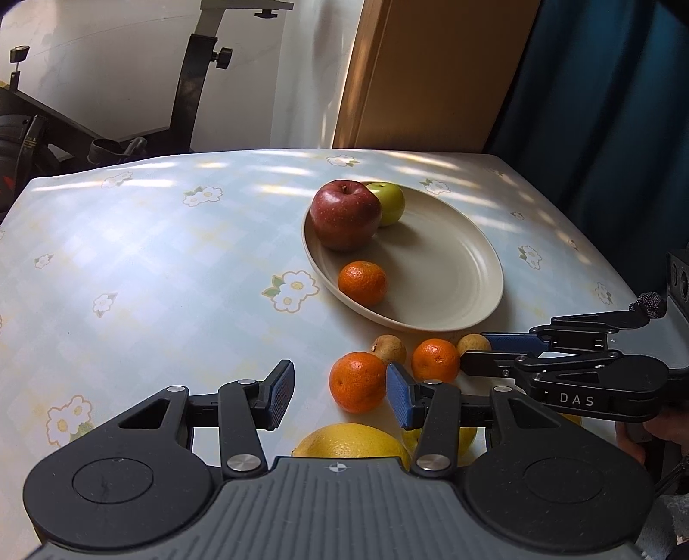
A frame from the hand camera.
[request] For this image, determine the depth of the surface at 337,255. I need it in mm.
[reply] I'd say 292 mm.
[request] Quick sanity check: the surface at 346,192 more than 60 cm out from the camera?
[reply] no
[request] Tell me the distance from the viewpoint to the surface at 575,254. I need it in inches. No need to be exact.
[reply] Somewhere near 16 in.
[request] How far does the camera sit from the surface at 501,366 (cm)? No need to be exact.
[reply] About 19 cm from the camera.
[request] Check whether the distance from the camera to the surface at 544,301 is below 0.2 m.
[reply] no
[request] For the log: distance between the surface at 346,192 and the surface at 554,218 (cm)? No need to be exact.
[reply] Roughly 43 cm.
